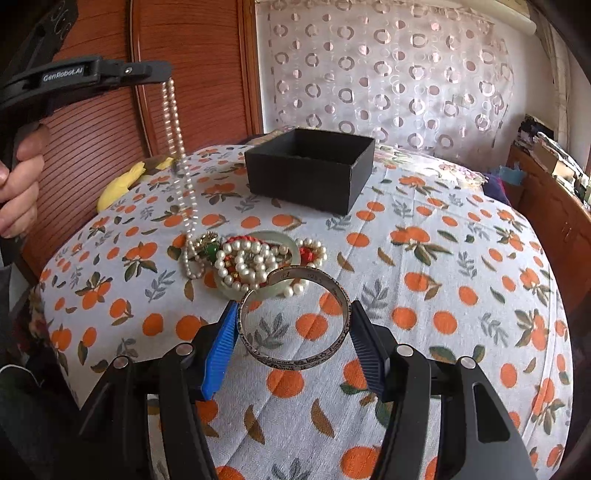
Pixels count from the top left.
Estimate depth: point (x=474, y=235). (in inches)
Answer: 8.0 in
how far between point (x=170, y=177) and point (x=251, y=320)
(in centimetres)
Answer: 33.5 cm
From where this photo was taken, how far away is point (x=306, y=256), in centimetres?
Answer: 18.7 cm
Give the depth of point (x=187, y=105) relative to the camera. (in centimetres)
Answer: 82.5 cm
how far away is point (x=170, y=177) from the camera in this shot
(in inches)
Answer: 14.0 in
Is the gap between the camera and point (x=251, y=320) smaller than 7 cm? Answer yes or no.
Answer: No
